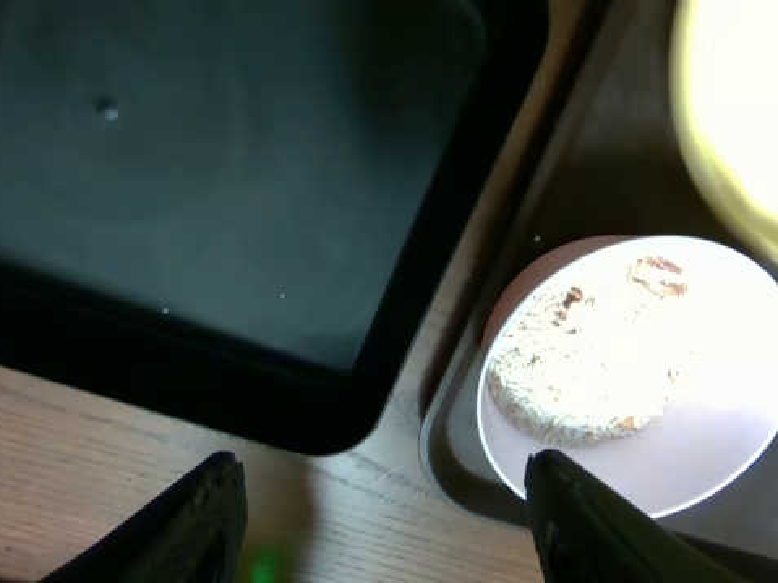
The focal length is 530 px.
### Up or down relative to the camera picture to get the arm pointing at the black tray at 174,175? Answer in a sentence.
In the camera picture, the vertical way to aim at the black tray at 174,175 is up.

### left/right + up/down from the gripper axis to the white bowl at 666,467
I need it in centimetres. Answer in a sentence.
The sideways and vertical offset from the gripper's axis to the white bowl at 666,467 is 11.6 cm right and 8.3 cm down.

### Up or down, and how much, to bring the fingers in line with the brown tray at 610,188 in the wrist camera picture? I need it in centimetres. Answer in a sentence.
Measured in the wrist cam image, the brown tray at 610,188's vertical distance from the end effector's aim line is 1.6 cm up.

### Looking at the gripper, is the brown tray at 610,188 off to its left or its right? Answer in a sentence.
Compared with the jaws, the brown tray at 610,188 is off to the right.

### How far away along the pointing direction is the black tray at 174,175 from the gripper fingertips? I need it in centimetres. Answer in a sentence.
In the pointing direction, the distance still to close between the jaws and the black tray at 174,175 is 13.5 cm.

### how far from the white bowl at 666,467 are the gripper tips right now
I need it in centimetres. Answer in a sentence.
The gap from the gripper tips to the white bowl at 666,467 is around 16.7 cm.

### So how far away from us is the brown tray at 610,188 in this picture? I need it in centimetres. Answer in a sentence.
Measured from the camera, the brown tray at 610,188 is 21.4 cm away.

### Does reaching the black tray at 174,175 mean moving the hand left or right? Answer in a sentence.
Relative to the end effector, the black tray at 174,175 falls on the left.

